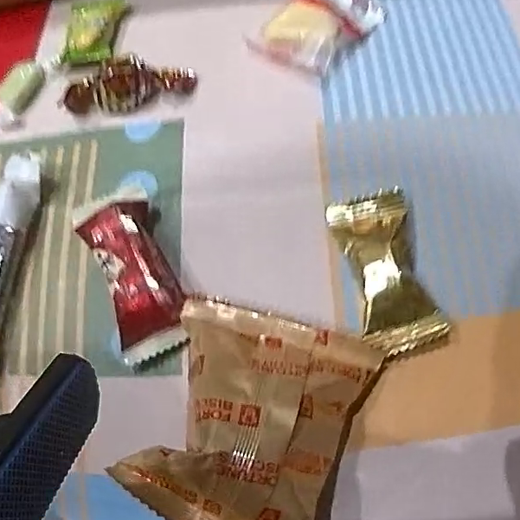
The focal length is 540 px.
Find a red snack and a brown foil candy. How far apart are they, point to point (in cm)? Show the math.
Red snack: at (114, 225), depth: about 18.3 cm
Brown foil candy: at (402, 319), depth: about 17.7 cm
Offset in the image plane: about 10.7 cm
Depth offset = 18.3 - 17.7 = 0.6 cm
Distance = sqrt(offset in the image plane^2 + depth offset^2) = sqrt(10.7^2 + 0.6^2) = 10.7 cm
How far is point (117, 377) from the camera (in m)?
0.176
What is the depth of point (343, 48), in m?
0.238
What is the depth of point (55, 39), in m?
0.248
